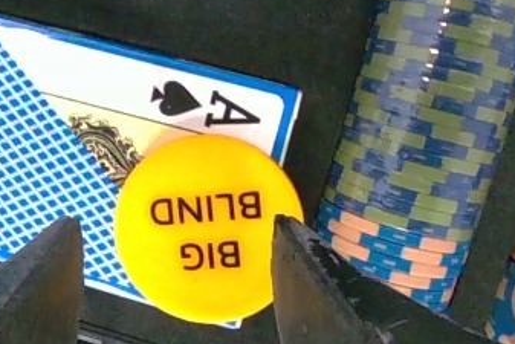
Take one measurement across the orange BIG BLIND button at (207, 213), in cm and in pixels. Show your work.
Real size ≈ 4.9 cm
Edge pixels: (170, 313), (236, 137)
Size in pixels = sqrt((236 - 170)^2 + (313 - 137)^2) = 188 px
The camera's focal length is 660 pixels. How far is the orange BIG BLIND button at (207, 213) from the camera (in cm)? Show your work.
Distance = focal length * real size / size in pixels = 660 * 4.9 / 188 = 17.2 cm
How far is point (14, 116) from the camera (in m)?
0.173
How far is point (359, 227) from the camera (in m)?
0.161
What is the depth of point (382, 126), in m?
0.159
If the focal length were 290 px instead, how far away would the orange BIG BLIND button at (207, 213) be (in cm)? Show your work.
Distance = focal length * real size / size in pixels = 290 * 4.9 / 188 = 7.6 cm
